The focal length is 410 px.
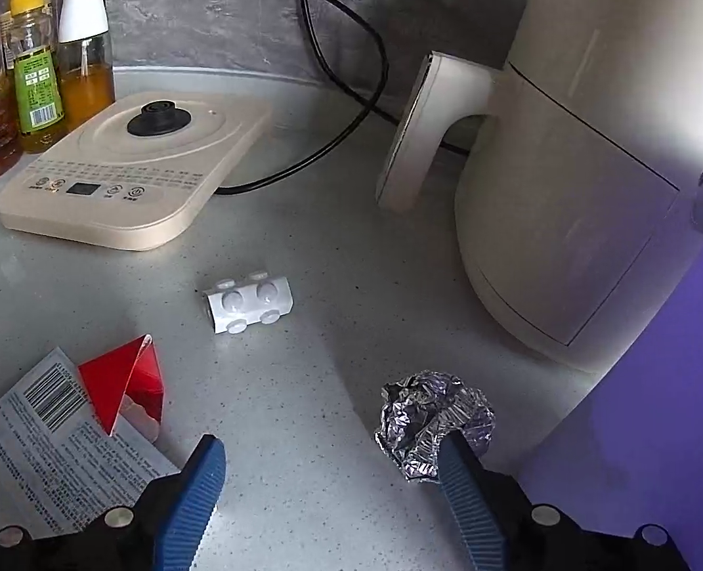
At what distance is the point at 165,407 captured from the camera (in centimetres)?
16.5

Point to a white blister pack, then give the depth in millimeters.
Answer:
(252, 303), 193 millimeters

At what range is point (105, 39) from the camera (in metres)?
0.29

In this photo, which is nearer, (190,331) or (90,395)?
(90,395)

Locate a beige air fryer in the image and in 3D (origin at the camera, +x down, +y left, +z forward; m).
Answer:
[626, 146], at (-0.063, -0.117, 0.136)

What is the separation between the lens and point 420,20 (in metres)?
0.30

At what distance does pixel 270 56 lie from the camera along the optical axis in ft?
1.14

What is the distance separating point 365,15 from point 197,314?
298 millimetres

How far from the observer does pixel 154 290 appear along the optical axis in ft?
0.69

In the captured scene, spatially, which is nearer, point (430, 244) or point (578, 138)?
point (578, 138)

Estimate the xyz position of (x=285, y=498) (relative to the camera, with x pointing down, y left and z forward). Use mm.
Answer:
(87, 27, 148)

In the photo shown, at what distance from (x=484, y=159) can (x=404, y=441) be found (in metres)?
0.18

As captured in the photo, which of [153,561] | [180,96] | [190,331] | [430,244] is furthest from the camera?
[180,96]

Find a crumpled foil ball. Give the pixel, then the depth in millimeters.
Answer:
(429,415), 153 millimeters

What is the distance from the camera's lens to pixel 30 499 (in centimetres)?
10.0

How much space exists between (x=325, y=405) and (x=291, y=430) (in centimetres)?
2.1

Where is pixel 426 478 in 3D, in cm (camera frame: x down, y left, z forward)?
(8.2, -3.3, 15.7)

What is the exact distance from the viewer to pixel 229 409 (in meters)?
0.17

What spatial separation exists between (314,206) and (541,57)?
0.19 metres

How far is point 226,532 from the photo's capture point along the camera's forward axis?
0.13 metres
